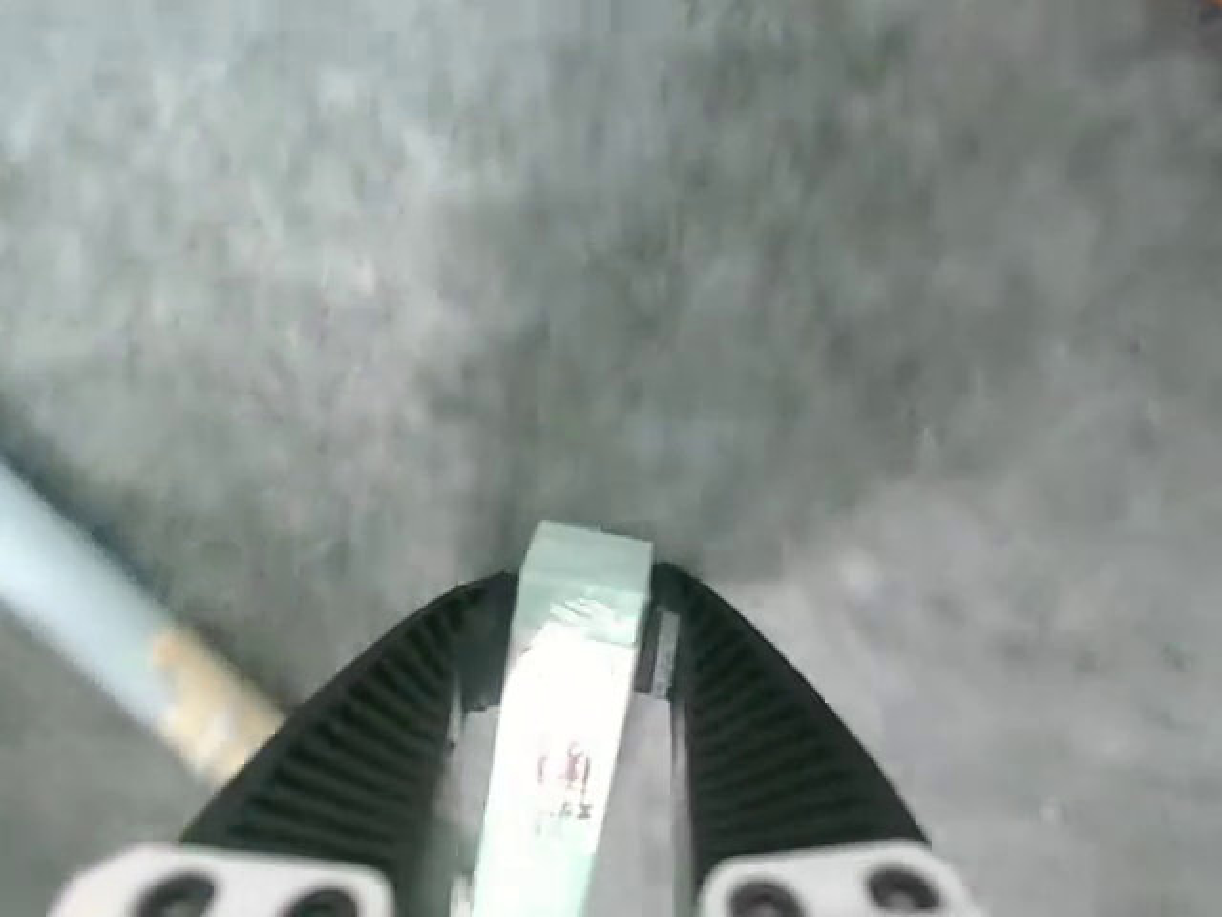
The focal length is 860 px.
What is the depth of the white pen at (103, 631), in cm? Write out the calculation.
True size ~ 1.4 cm
Edges: (73, 665), (142, 589)
Size in pixels = sqrt((142 - 73)**2 + (665 - 589)**2) = 103 px
Distance from the camera = focal length * true size / size in pixels = 860 * 1.4 / 103 = 11.7 cm
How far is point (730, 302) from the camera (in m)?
0.109
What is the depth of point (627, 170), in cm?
10.3
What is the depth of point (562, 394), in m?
0.115
